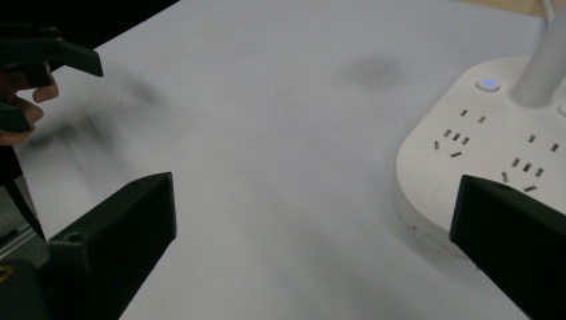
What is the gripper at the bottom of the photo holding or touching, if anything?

It doesn't seem to be holding or touching anything.

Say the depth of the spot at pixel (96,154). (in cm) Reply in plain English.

Maybe 32.5 cm.

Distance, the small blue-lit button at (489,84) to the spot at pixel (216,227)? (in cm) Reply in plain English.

roughly 24.2 cm

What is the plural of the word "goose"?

Geese

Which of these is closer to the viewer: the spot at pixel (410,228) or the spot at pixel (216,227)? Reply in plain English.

The spot at pixel (410,228) sits closer.

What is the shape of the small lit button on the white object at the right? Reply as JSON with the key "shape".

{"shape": "round"}

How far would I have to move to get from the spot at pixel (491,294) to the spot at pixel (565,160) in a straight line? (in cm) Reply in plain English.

approx 9.4 cm

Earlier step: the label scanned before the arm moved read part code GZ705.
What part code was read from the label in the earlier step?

The part code read from the label was GZ705.

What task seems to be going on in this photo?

The exact task isn't clear, but it seems to be something done at a table with two grippers.

